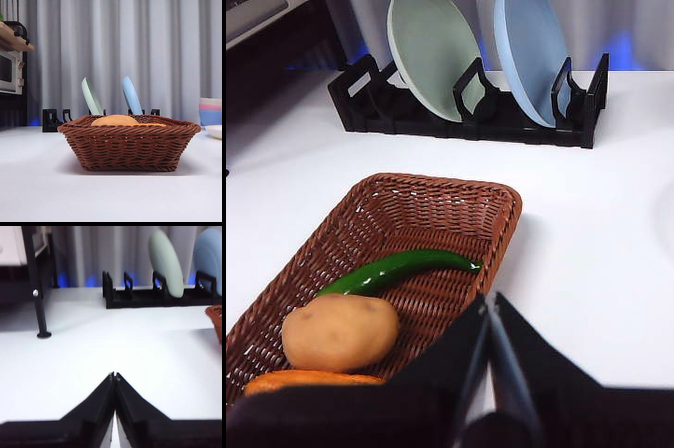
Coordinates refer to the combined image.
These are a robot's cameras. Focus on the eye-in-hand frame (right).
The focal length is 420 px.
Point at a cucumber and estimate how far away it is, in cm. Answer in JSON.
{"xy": [398, 268], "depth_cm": 40.4}
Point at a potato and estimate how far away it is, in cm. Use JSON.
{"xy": [339, 332], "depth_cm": 32.2}
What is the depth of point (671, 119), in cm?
59.9
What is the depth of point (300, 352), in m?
0.321
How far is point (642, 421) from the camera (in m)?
0.053
